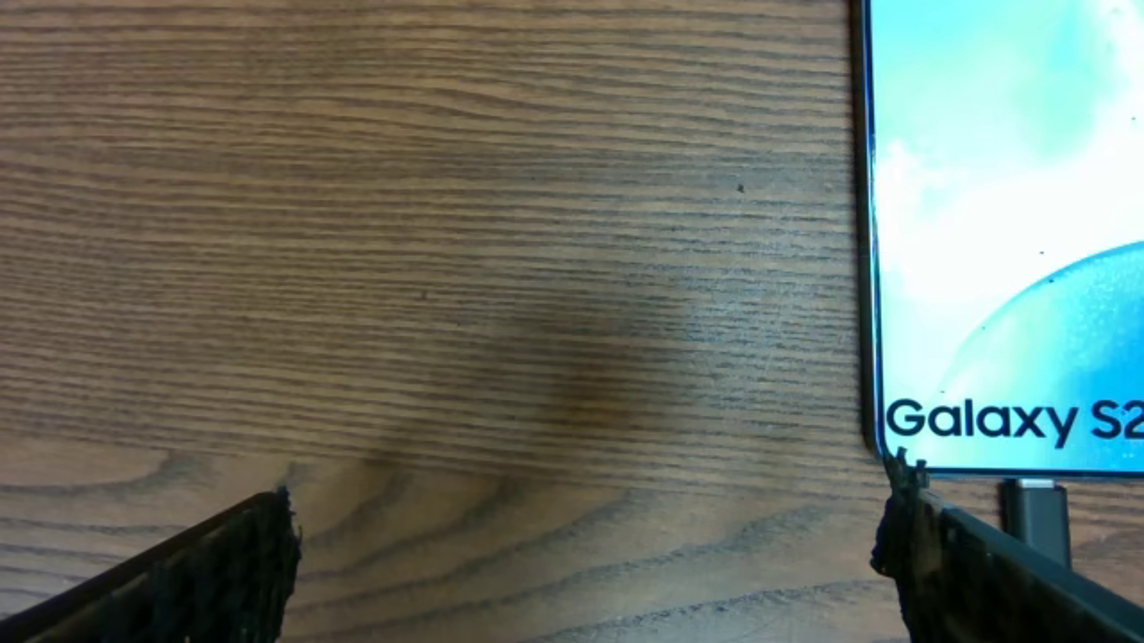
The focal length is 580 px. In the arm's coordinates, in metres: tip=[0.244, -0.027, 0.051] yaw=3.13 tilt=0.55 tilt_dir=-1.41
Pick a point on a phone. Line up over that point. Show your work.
Phone: at (998, 113)
Going straight down, the gripper lands at: (594, 467)
Offset right in the picture ~ 0.102 m
Offset up in the picture ~ 0.090 m
Picture right, in the arm's axes = (cos(yaw), sin(yaw)) = (cos(3.13), sin(3.13)) = (-1.000, 0.012)
Picture up, in the arm's axes = (-sin(yaw), cos(yaw)) = (-0.012, -1.000)
Move = offset right * picture right + offset up * picture up = 0.102 * (-1.000, 0.012) + 0.090 * (-0.012, -1.000) = (-0.103, -0.089) m
Target = tip + move = (0.244, -0.027) + (-0.103, -0.089) = (0.141, -0.116) m
Distance to move = sqrt((-0.103)**2 + (-0.089)**2) = 0.136 m
Already lined up (within 0.02 m)? 0.136 >= 0.02, so no
